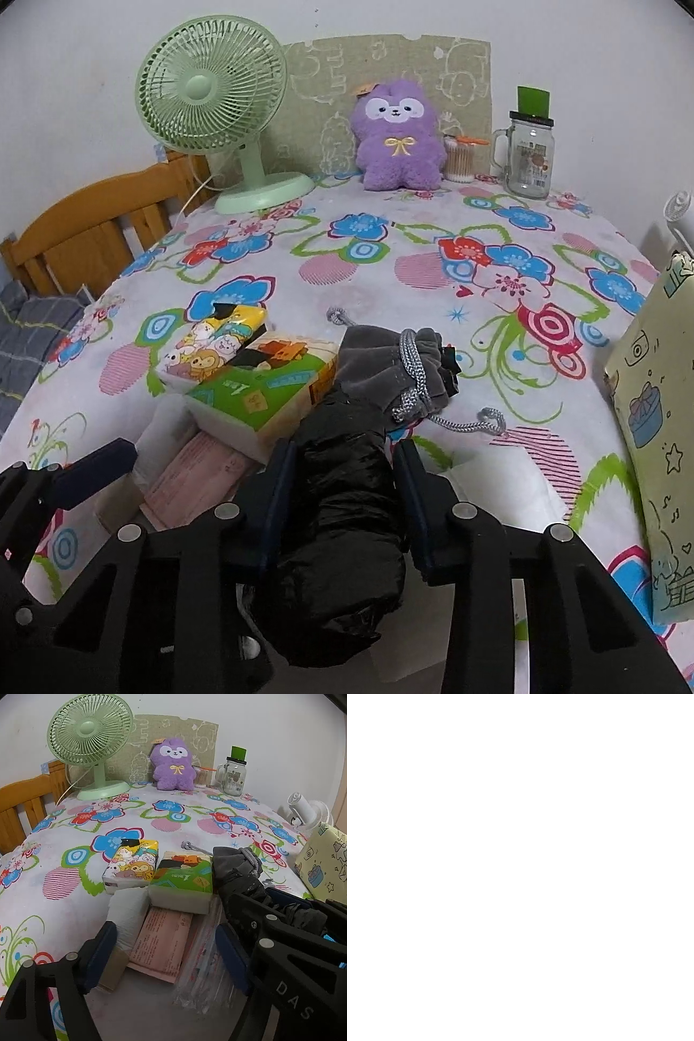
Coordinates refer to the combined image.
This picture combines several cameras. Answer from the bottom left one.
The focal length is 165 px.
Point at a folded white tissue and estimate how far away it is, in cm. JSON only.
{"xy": [128, 913], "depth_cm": 13.5}
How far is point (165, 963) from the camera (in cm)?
11.5
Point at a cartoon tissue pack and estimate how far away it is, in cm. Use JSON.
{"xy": [134, 862], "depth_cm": 17.0}
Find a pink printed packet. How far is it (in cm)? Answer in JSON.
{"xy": [163, 942], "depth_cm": 12.6}
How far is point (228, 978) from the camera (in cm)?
11.2
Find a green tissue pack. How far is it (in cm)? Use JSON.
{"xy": [181, 878], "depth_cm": 14.2}
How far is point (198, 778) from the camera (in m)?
0.498
